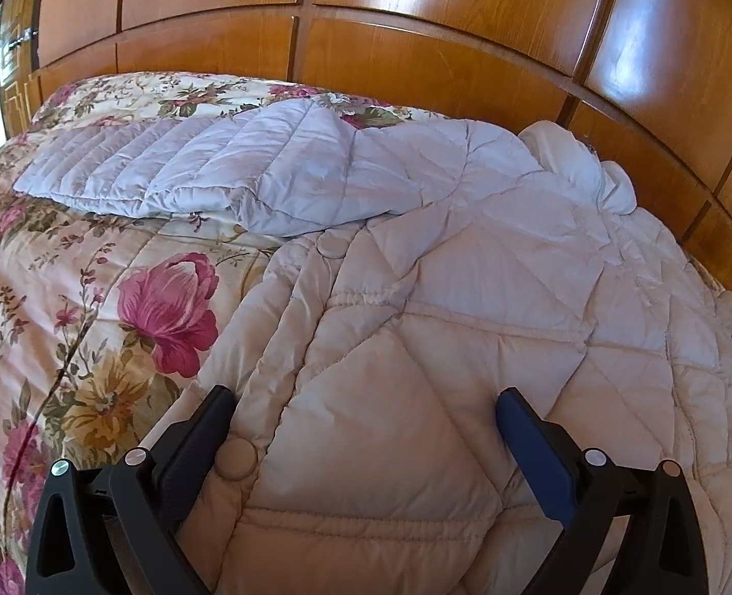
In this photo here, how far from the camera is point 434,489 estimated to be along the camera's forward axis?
3.11 inches

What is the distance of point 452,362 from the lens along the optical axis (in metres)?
0.112

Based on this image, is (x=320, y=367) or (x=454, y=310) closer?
(x=320, y=367)

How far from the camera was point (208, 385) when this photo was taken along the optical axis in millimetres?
101

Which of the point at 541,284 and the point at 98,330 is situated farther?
the point at 541,284

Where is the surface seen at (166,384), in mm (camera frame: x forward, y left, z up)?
(108, 81, -35)

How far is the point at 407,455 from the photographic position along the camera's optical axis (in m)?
0.084

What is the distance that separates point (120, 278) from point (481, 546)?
20.3 centimetres

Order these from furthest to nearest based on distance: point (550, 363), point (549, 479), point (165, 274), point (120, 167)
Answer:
point (120, 167) → point (165, 274) → point (550, 363) → point (549, 479)

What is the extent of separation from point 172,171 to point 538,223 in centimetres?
25.1

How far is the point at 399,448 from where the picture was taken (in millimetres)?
86

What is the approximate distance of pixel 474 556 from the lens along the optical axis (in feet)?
0.225

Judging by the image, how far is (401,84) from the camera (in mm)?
365

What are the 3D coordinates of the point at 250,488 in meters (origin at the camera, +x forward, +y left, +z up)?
(0.080, 0.036, -0.058)

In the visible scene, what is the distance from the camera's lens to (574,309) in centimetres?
14.4

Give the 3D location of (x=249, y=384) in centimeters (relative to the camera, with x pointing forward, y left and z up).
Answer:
(10.1, 4.0, -3.0)

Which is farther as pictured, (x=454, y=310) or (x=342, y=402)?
(x=454, y=310)

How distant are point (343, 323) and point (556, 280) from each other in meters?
0.125

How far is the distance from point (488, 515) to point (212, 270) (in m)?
0.163

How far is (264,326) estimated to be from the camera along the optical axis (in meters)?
0.118

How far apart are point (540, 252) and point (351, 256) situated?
119mm

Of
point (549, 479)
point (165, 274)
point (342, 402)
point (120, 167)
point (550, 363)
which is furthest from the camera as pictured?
point (120, 167)

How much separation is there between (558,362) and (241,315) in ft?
0.447
